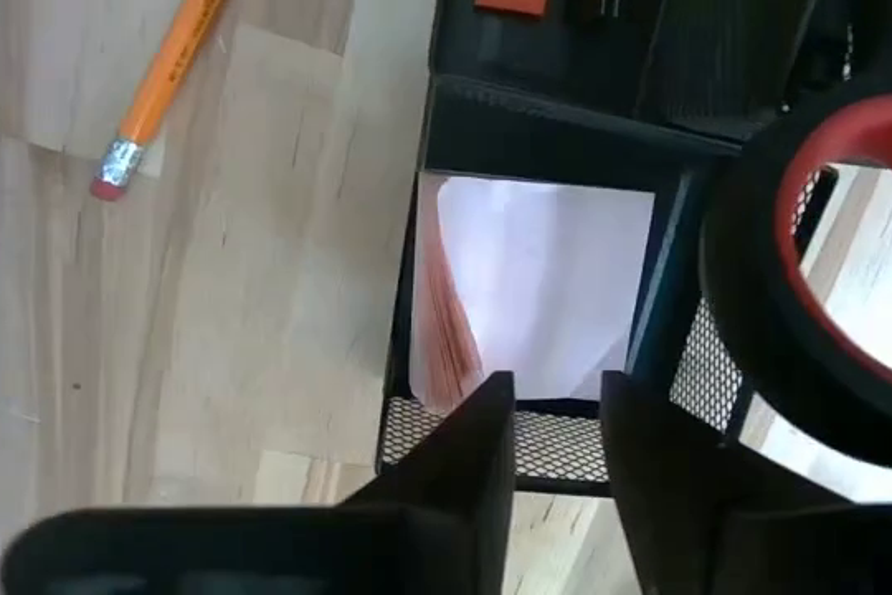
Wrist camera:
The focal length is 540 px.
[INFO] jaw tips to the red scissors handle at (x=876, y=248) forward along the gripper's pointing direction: 3.9 in.
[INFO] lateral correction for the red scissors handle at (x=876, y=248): Right.
